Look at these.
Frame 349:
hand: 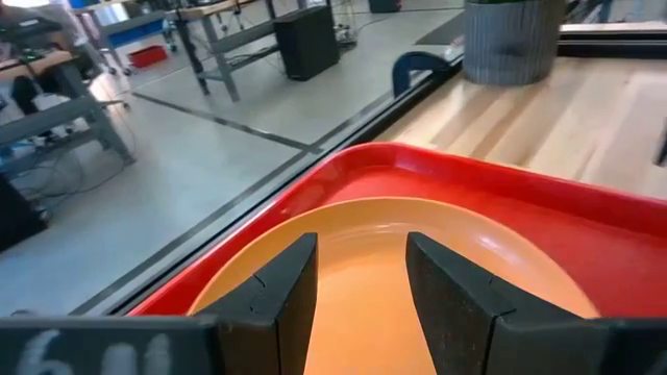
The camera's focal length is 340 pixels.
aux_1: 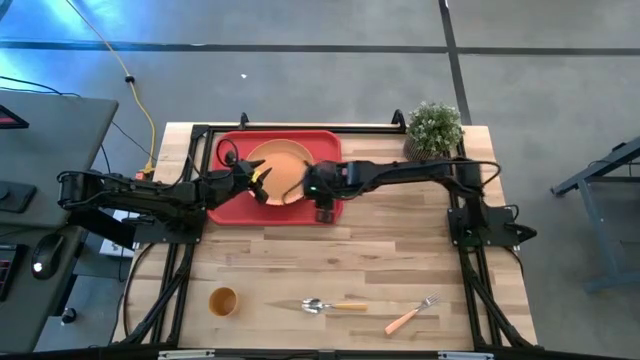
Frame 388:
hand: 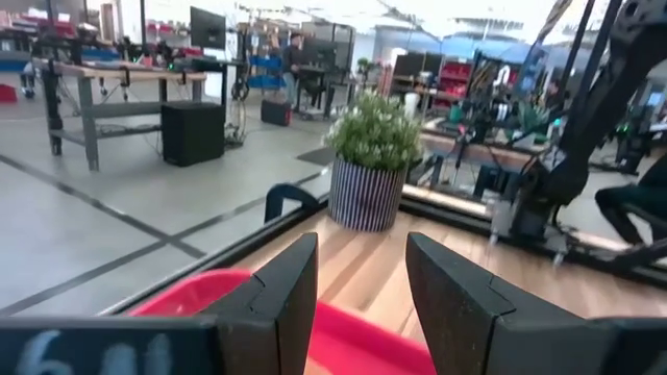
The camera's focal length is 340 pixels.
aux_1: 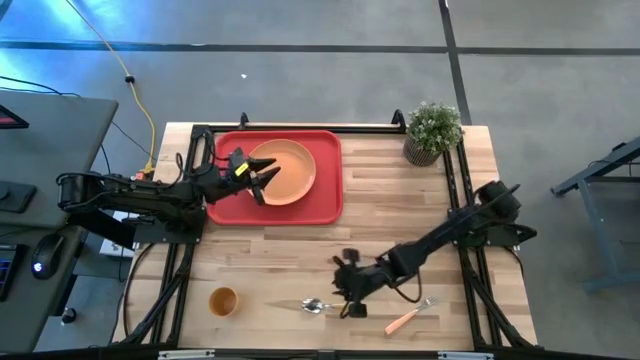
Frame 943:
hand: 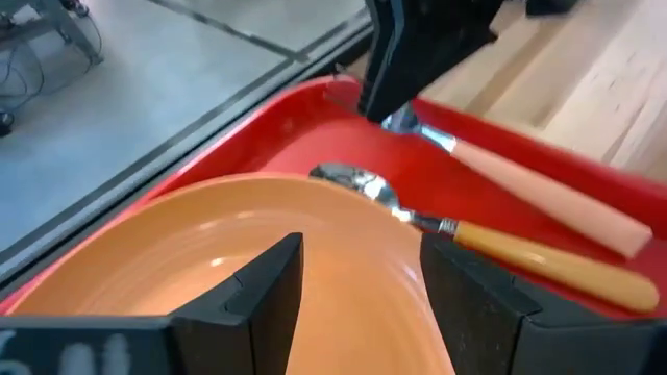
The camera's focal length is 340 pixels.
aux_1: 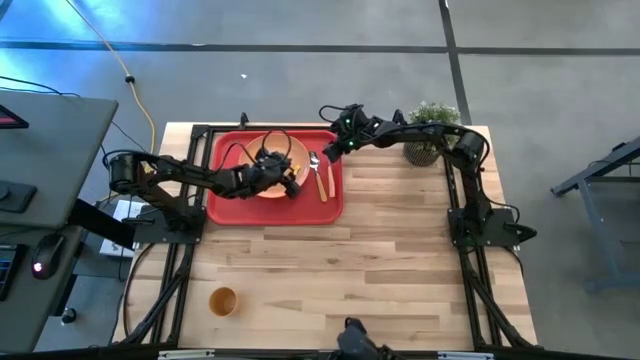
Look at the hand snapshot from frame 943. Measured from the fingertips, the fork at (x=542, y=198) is 15.3 cm away.
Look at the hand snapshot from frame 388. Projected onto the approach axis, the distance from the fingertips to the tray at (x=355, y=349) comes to 17.3 cm.
